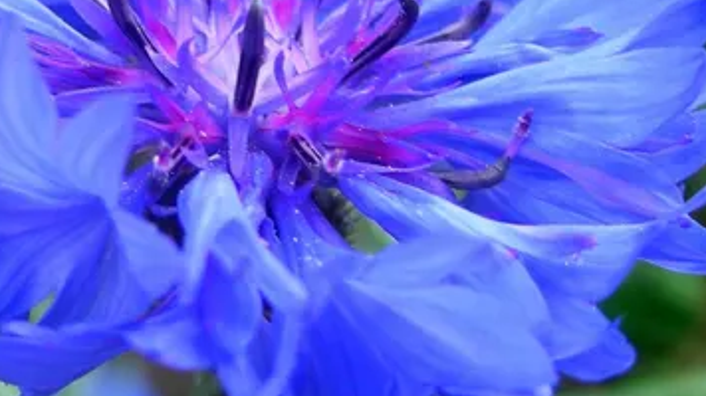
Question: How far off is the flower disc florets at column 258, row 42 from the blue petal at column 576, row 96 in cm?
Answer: Taking depth into account, the blue petal at column 576, row 96 and the flower disc florets at column 258, row 42 are 1.4 centimeters apart.

